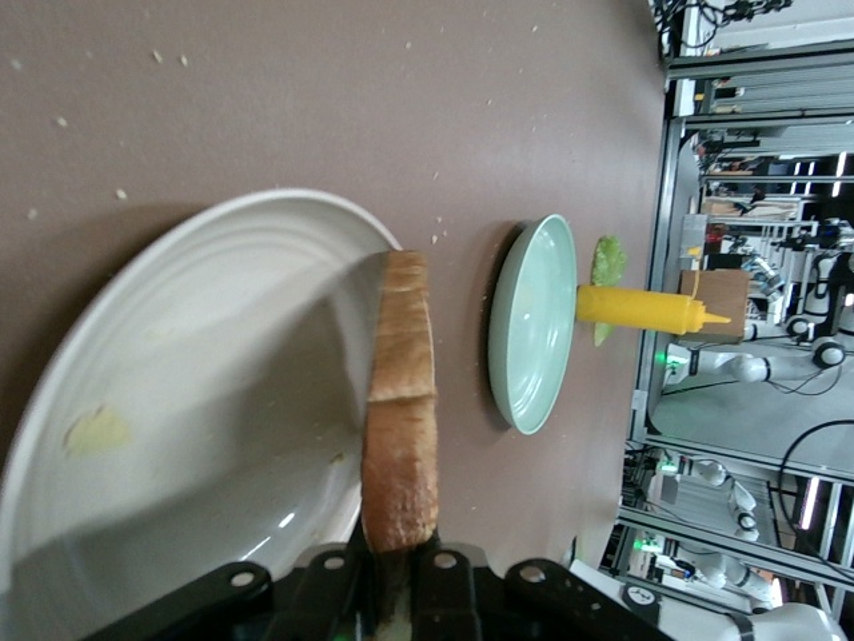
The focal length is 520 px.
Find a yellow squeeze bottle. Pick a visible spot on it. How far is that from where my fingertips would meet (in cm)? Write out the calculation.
Where the fingertips would meet: at (399, 522), depth ~ 16.4 cm
Yellow squeeze bottle: at (681, 314), depth ~ 60.5 cm
Ahead = object depth - fingertip depth = 60.5 - 16.4 = 44.1 cm
Right of the fingertips ~ 30.4 cm
Down from the fingertips ~ -7.6 cm
Distance = sqrt(ahead**2 + right**2 + down**2) = sqrt(44.1**2 + 30.4**2 + (-7.6)**2) = 54.1 cm
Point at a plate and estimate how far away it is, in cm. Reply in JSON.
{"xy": [188, 441], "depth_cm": 18.4}
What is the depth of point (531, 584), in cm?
10.6
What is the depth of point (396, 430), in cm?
13.5
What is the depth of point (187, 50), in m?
0.165
